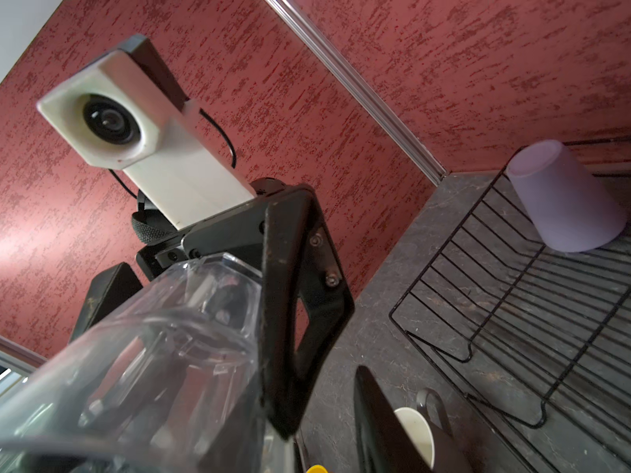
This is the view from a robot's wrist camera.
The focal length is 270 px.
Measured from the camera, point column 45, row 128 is 0.573 m away.
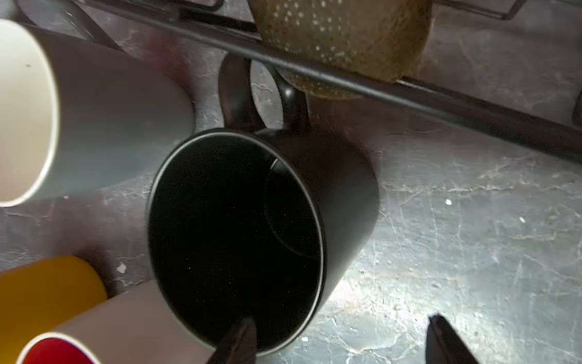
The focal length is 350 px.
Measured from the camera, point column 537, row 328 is 0.180 m away.
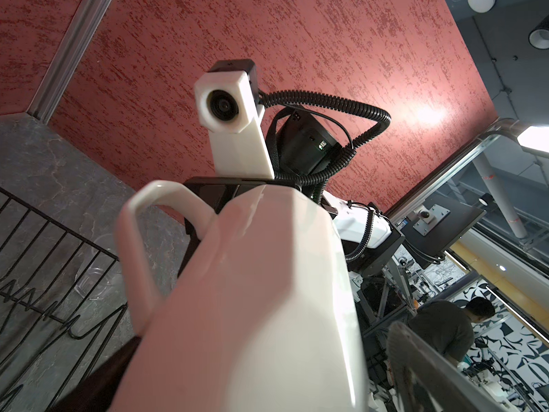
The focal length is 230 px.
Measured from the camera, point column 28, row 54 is 0.494 m away.
